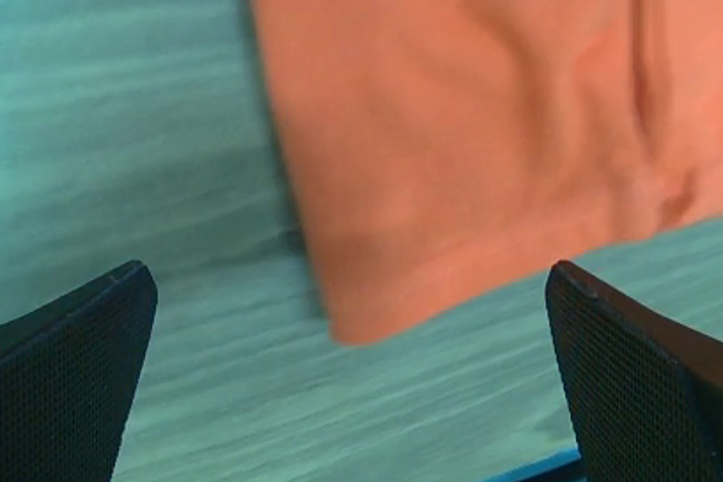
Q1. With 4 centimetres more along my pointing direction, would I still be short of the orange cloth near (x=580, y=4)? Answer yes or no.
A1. yes

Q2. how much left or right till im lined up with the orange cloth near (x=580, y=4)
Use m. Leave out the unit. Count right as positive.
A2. 0.065

